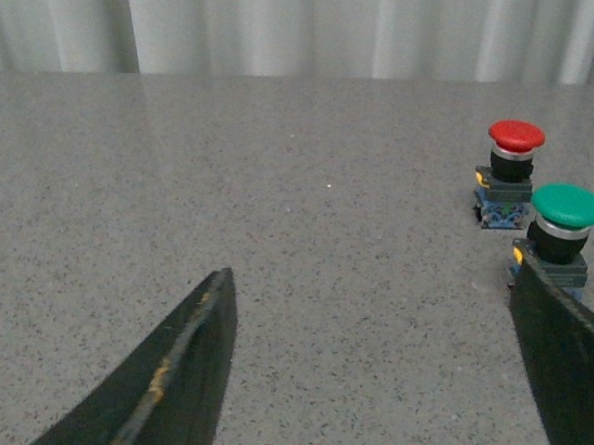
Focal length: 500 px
The straight-line distance between the gripper tips and the green button at (569, 205) is 8 inches.
The straight-line distance between the gripper tips and the red button at (516, 136) is 11 inches.
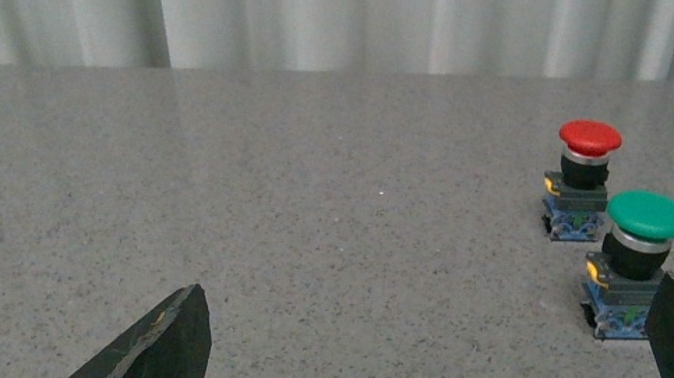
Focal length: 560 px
The straight-line distance between the gripper tips and the green button at (650, 215) is 8 inches.
The straight-line distance between the gripper tips and the red button at (590, 138) is 11 inches.
